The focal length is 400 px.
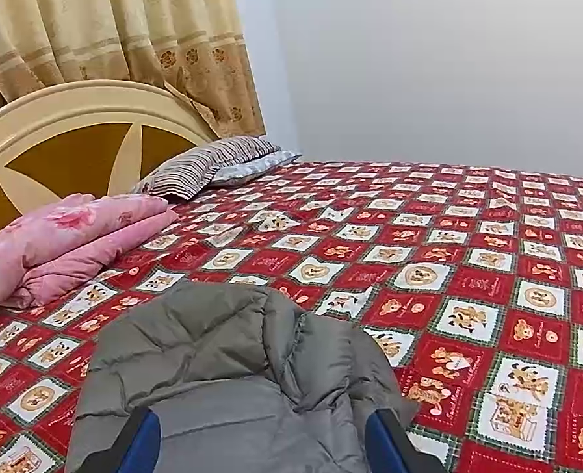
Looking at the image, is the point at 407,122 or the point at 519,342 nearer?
the point at 519,342

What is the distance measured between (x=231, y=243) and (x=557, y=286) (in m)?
0.656

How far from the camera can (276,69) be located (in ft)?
8.248

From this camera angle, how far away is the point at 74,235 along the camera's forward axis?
836 mm

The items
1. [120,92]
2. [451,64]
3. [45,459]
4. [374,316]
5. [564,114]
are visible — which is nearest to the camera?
[45,459]

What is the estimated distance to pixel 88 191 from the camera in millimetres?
1398

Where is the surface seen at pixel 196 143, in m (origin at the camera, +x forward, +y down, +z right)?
(1.863, -0.461, -0.446)

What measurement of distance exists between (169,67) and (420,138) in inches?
57.89

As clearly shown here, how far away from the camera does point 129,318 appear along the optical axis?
0.379 m

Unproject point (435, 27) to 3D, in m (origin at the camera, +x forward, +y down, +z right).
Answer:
(2.020, -1.261, 0.849)

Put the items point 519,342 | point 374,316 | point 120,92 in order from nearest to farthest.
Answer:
point 519,342 → point 374,316 → point 120,92

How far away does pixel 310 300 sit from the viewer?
0.621m

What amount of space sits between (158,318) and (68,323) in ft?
1.277

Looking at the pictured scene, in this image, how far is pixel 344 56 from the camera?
2.368m

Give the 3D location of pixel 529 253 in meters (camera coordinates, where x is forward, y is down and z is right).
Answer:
(0.650, 0.011, 0.442)

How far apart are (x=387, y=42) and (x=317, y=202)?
1.640 metres

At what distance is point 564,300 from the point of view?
493 millimetres

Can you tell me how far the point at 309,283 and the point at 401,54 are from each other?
6.687 ft

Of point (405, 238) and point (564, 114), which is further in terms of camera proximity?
point (564, 114)

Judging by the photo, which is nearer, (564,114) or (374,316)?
(374,316)

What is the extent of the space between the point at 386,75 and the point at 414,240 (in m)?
1.842

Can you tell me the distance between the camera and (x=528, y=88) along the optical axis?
1.870 metres

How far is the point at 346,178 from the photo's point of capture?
1393 millimetres
